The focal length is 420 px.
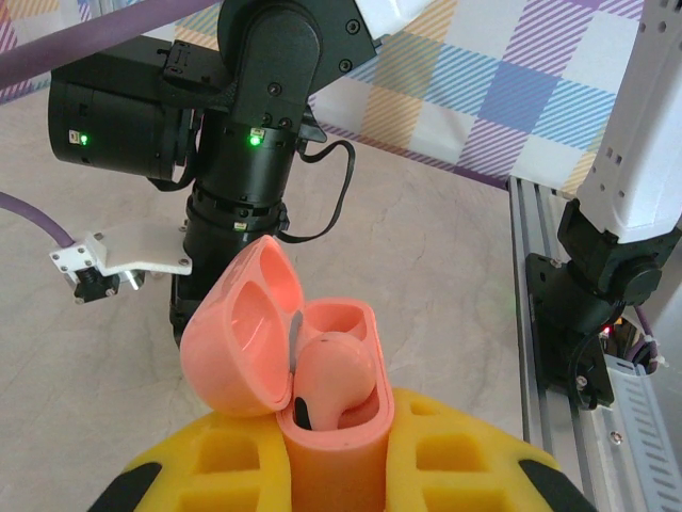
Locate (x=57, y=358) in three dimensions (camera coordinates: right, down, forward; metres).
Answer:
(-0.214, 0.078, 0.318)

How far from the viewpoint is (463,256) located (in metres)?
0.512

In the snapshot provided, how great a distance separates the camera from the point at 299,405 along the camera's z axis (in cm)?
7.2

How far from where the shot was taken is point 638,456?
355 millimetres

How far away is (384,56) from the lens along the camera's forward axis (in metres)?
0.644

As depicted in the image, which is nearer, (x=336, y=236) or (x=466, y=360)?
(x=466, y=360)

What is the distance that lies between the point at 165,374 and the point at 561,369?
0.358 metres

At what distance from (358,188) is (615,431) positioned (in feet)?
1.288

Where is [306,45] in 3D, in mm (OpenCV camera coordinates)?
(-13, -94, 184)

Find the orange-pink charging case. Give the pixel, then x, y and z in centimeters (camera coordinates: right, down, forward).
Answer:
(256, 341), at (-1.5, 1.6, 7.9)

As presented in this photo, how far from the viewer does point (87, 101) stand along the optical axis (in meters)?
0.204

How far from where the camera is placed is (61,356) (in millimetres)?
320

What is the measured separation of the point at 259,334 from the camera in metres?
0.081

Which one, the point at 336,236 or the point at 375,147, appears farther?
the point at 375,147

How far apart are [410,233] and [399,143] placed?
257mm

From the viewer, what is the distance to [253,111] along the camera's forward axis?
208 mm

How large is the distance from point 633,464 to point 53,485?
0.437 metres
